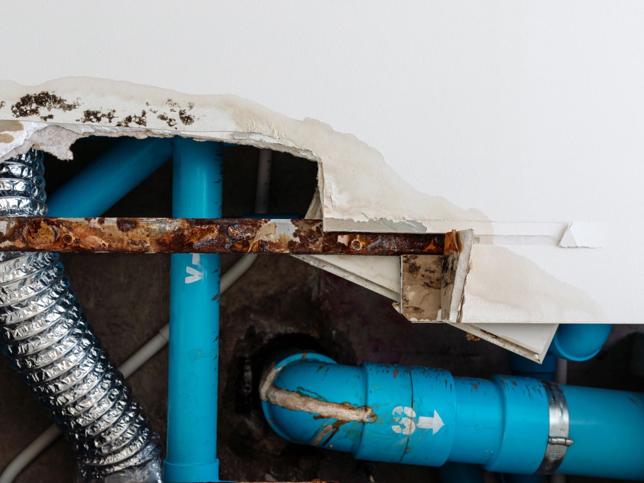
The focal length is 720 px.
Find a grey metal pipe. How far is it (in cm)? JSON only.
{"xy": [54, 335], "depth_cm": 82.1}
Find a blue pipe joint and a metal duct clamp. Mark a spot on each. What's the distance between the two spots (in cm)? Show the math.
Blue pipe joint: at (360, 408), depth ≈ 91.8 cm
Metal duct clamp: at (556, 429), depth ≈ 93.6 cm
Gap across the image ≈ 25.8 cm
Depth gap = 93.6 - 91.8 = 1.8 cm
Total distance = √(gap across the image² + depth gap²) = √(25.8² + 1.8²) = 25.9 cm
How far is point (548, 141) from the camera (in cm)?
76.4
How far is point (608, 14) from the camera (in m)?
0.755
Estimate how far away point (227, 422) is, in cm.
116.1
